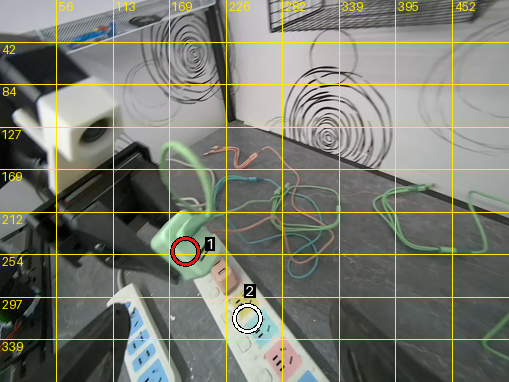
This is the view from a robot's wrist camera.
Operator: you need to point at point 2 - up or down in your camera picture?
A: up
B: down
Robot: B
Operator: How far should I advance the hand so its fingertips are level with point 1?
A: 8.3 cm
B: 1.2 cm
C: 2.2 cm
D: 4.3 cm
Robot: D
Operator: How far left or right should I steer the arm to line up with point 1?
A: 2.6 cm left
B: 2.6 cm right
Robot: A
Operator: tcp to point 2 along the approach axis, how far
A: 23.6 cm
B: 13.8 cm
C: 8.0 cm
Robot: B
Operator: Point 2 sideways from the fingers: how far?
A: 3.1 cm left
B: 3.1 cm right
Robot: B
